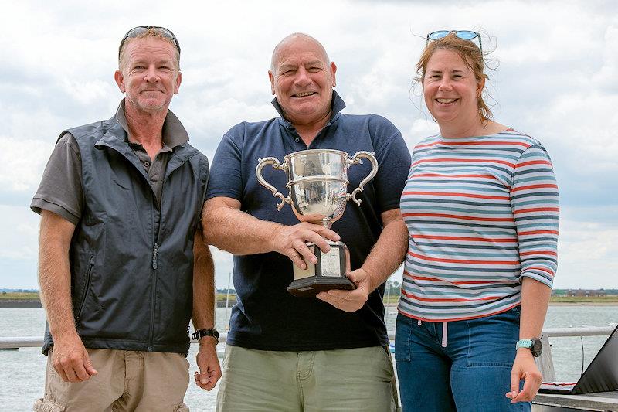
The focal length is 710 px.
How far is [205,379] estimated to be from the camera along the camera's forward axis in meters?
2.65

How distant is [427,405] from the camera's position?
2.25m

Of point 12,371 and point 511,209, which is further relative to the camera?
point 12,371

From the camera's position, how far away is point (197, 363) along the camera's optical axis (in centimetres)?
271

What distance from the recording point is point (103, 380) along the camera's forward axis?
2.36m

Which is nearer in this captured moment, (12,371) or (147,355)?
(147,355)

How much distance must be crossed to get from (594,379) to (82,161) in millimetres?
1949

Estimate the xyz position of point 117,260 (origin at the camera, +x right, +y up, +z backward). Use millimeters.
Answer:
(-649, -184, -2395)

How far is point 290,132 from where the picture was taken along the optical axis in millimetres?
2758

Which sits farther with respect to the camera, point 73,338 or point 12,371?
point 12,371

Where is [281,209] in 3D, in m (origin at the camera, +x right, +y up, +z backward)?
(-0.10, -0.01, -2.63)

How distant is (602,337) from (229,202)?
2.63 m

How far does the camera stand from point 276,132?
278 centimetres

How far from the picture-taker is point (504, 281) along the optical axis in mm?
2189

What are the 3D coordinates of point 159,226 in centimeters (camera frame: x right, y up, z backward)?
(-53, -7, -249)

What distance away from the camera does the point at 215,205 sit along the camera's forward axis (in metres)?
2.62

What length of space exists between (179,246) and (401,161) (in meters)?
0.88

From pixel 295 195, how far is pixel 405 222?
0.39 m

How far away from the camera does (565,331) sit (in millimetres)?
3832

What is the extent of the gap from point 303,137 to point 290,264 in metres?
0.51

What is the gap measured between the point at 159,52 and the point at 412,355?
146cm
